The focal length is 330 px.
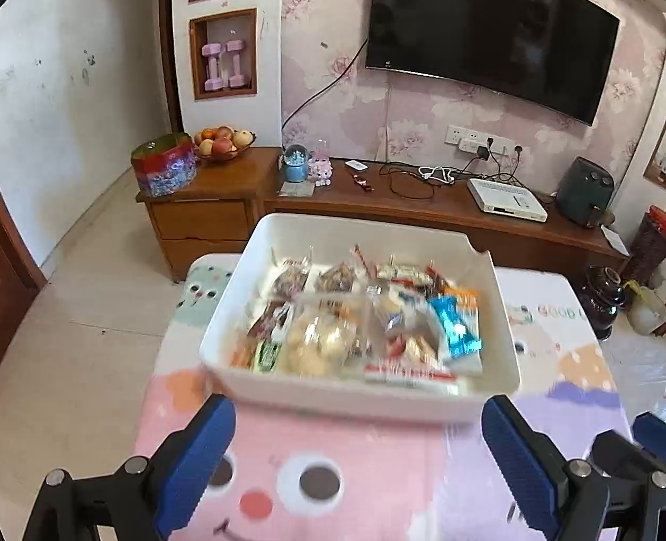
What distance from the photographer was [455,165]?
1.43 meters

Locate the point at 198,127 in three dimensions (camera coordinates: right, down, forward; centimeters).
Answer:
(-60.1, -65.2, 127.5)

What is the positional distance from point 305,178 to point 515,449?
130.5 cm

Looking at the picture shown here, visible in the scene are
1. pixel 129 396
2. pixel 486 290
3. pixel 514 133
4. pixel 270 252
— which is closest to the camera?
pixel 486 290

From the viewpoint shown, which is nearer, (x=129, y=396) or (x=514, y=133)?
(x=129, y=396)

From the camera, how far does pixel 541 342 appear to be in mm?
397

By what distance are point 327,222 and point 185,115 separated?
120.2cm

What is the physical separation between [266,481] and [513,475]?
0.917 ft

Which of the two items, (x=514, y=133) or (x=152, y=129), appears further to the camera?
(x=152, y=129)

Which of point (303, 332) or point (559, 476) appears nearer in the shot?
point (559, 476)

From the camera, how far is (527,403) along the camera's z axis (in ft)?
1.08

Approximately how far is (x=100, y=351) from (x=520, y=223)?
6.022 ft

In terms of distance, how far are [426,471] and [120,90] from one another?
283.9 centimetres

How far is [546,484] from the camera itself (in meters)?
0.05

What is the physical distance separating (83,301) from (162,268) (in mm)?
485

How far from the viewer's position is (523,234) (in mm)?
1159

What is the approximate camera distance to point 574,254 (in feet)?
3.88

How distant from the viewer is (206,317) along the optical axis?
1.388 feet

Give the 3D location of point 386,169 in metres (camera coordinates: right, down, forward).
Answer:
(0.232, -0.461, 1.410)

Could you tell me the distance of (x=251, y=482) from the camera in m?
0.27

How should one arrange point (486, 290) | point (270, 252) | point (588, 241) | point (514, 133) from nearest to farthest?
point (486, 290)
point (270, 252)
point (588, 241)
point (514, 133)

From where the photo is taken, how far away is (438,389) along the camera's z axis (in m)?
0.28

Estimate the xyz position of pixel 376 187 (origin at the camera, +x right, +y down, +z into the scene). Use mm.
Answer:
(172, -337, 1283)
